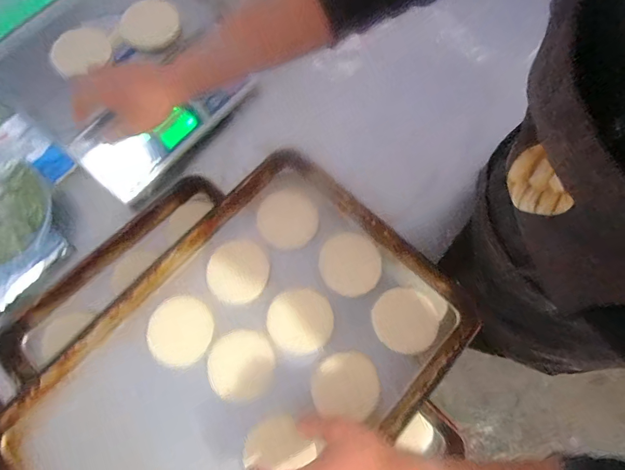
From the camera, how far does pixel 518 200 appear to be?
36.4 centimetres

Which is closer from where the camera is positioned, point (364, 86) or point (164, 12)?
point (164, 12)

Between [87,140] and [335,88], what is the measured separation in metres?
0.45

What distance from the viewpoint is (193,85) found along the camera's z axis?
1.726 feet

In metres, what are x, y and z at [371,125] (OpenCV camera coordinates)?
(0.122, -0.228, 0.828)

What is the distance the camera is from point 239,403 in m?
0.55

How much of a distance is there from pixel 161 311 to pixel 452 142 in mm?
649

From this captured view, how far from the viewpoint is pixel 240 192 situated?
0.61 metres

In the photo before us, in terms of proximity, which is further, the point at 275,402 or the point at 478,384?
the point at 478,384

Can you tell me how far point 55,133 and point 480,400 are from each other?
144.8 cm

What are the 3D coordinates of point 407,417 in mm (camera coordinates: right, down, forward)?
(122, 235, 516)

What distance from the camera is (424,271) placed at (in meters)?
0.60

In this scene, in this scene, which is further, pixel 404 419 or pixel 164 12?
pixel 164 12

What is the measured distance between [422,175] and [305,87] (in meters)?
0.30

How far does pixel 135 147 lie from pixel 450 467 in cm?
61.4

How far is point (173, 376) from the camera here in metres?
0.55

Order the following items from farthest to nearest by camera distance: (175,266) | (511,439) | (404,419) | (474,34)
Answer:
(511,439), (474,34), (175,266), (404,419)

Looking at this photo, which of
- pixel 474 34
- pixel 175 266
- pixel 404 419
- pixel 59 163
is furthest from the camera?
pixel 474 34

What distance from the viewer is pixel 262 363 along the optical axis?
57.0cm

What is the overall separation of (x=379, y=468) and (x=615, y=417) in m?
1.26

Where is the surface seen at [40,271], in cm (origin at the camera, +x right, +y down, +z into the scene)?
(-43.2, 5.8, 63.5)

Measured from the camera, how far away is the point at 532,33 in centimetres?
77.5

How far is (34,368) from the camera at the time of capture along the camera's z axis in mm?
609
